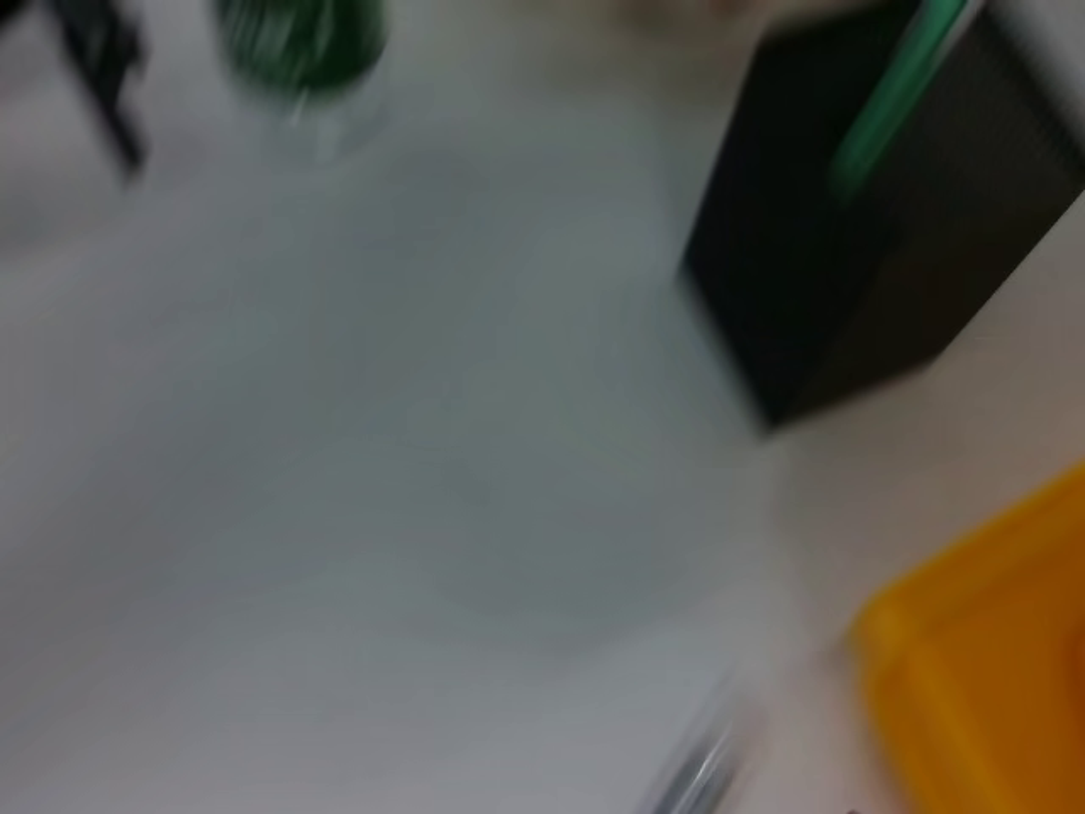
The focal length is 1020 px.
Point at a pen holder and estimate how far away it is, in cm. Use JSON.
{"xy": [897, 219], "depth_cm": 26.4}
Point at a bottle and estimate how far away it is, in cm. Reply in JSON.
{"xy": [306, 44], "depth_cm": 34.4}
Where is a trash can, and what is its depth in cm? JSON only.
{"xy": [1001, 680], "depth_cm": 32.3}
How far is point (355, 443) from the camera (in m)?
0.34
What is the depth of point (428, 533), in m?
0.33
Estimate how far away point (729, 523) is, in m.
0.34
